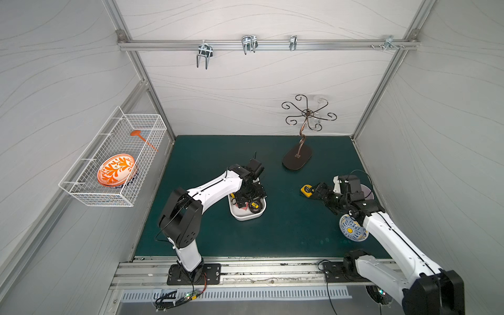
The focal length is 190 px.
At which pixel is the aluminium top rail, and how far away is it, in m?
(200, 46), 0.797 m
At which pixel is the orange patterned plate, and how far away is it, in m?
(117, 168), 0.651 m
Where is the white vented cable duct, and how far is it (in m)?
(221, 293), 0.708 m
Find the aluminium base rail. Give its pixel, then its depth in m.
(130, 273), 0.761 m
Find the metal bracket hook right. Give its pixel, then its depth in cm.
(389, 42), 78.3 cm
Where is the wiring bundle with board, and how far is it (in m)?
(159, 305), 0.686 m
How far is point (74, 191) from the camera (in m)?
0.55
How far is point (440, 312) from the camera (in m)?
0.39
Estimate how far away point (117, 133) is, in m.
0.73
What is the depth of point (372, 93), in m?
1.05
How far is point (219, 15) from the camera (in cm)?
76.1
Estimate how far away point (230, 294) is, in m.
0.71
